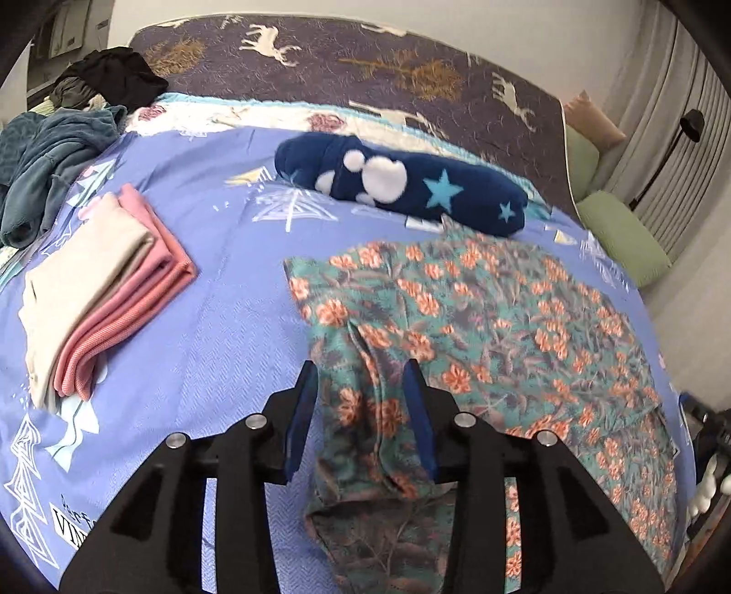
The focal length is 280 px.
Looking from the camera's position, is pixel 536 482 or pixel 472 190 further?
pixel 472 190

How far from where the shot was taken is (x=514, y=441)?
69mm

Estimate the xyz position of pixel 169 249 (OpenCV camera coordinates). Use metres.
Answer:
(-0.179, -0.045, 0.215)

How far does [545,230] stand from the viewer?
46.8 centimetres

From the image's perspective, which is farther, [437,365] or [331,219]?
[331,219]

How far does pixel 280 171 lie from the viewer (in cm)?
36.8

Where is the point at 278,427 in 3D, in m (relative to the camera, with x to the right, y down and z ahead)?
(-0.025, 0.039, 0.075)

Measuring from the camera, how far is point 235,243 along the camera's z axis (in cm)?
23.7

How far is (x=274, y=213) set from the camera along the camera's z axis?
269mm

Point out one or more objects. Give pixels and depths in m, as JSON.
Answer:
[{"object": "blue bedspread", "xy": [219, 283], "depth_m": 0.203}, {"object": "floral garment", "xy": [480, 329], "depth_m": 0.199}]

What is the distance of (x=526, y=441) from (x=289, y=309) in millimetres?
157

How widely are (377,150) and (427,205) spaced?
104 mm

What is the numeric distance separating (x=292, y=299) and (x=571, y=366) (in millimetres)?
248

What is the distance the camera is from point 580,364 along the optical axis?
0.671 ft

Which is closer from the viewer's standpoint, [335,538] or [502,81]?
[335,538]

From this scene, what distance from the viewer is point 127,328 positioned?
0.18 m

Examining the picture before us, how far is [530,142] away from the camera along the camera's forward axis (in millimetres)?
866

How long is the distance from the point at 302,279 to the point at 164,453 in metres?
0.13
